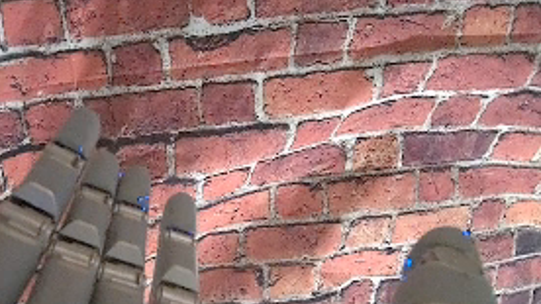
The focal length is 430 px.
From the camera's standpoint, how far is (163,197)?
27.67 inches

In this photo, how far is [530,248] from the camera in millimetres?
1101

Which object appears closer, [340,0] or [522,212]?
[340,0]

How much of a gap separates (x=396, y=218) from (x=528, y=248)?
364 millimetres

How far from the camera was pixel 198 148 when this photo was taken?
70.9 centimetres

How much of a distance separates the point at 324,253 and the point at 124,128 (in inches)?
16.83

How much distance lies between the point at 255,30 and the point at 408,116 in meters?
0.337

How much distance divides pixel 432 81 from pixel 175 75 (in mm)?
438

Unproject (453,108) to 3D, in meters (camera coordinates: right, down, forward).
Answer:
(0.307, -0.058, 0.919)

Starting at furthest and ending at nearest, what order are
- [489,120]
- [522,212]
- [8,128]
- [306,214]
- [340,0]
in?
[522,212]
[489,120]
[306,214]
[340,0]
[8,128]

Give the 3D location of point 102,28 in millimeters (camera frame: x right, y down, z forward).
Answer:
(-256, -175, 667)

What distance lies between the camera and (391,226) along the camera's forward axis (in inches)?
35.87

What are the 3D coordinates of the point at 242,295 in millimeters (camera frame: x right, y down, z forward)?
(-52, 251, 818)

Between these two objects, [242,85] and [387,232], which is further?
[387,232]

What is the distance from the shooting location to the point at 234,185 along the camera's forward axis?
2.555ft

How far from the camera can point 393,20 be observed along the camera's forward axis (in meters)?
0.803

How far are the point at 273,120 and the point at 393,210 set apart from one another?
1.028 feet

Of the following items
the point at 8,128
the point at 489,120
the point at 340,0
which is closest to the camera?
the point at 8,128

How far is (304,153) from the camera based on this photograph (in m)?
0.832

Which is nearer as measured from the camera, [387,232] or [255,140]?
[255,140]

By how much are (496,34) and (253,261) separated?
1.746 feet

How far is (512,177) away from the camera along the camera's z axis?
1.030 metres

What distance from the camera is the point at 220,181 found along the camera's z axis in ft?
2.457
